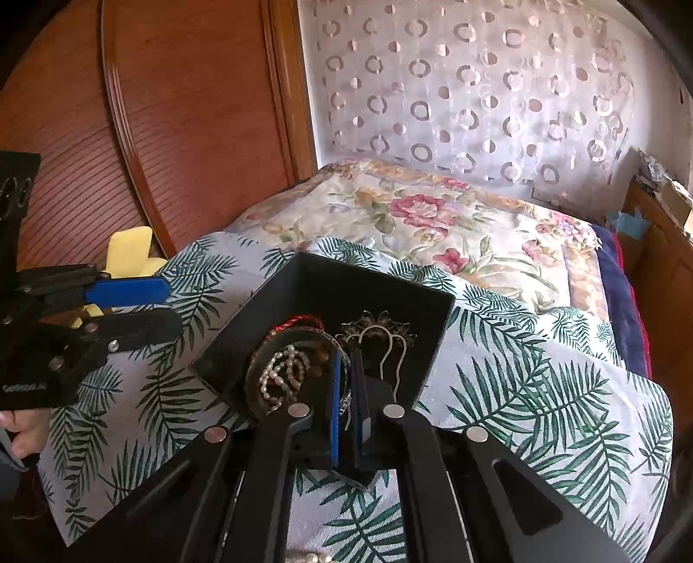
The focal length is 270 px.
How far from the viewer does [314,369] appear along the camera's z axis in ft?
0.572

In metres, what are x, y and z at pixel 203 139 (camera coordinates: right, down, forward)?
(-0.501, -0.543, 0.733)

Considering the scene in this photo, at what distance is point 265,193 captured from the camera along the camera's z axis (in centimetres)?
111.0

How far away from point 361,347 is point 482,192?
3.672 feet

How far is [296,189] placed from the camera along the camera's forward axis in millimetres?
1059

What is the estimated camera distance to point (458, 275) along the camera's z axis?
0.650 metres

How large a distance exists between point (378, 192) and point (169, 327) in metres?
1.039

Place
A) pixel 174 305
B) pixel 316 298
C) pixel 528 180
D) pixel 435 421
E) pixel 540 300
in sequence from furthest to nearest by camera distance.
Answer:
1. pixel 528 180
2. pixel 540 300
3. pixel 174 305
4. pixel 316 298
5. pixel 435 421

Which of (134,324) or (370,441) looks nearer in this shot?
(370,441)

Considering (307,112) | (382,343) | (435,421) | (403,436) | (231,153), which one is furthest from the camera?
(307,112)

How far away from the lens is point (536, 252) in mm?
706

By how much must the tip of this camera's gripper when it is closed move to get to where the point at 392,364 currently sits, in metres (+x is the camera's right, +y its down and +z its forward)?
(0.034, 0.016, 0.059)

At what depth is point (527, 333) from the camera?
7.62 inches

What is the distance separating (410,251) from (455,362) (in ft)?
1.896

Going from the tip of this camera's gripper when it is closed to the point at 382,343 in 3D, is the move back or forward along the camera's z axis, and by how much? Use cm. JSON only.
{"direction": "forward", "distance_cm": 6.8}

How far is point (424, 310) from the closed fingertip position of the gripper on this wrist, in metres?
0.076

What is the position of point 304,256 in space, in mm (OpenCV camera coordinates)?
(-32, -29, 208)

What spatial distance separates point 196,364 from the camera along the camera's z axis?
0.477 feet

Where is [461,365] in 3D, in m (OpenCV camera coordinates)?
(0.089, 0.056, 0.185)

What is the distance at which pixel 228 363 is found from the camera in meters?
0.169

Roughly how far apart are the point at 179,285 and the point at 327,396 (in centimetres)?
29.4

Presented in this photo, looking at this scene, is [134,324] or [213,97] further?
[213,97]

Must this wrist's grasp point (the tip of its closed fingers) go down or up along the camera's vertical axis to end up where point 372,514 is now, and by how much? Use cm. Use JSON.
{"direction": "down", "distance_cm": 9.7}

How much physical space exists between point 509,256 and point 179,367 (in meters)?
0.842

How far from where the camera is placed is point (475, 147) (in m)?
1.448

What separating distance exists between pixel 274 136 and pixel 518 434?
4.152 ft

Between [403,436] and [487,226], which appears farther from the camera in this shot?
[487,226]
